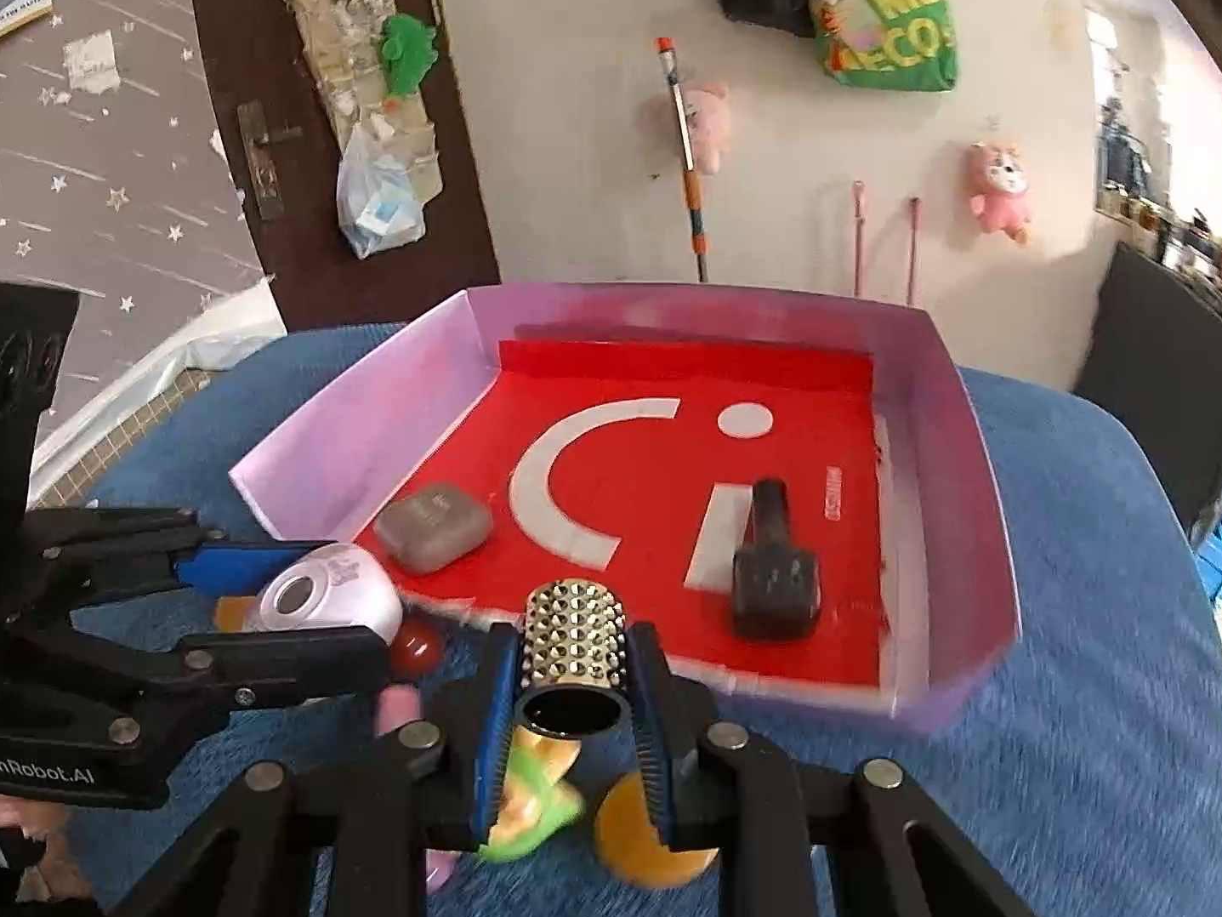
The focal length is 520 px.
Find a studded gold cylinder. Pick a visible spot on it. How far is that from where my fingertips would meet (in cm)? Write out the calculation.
Where the fingertips would meet: pixel (574, 651), depth ≈ 12.9 cm
Studded gold cylinder: pixel (570, 696), depth ≈ 11.1 cm
Forward = object depth - fingertip depth = 11.1 - 12.9 = -1.8 cm
Right of the fingertips ≈ -0.1 cm
Down from the fingertips ≈ 0.6 cm
Distance = √(forward² + right² + down²) = √((-1.8)² + (-0.1)² + 0.6²) = 1.9 cm
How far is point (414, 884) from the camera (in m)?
0.05
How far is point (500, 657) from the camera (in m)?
0.10
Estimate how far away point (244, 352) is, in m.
0.74
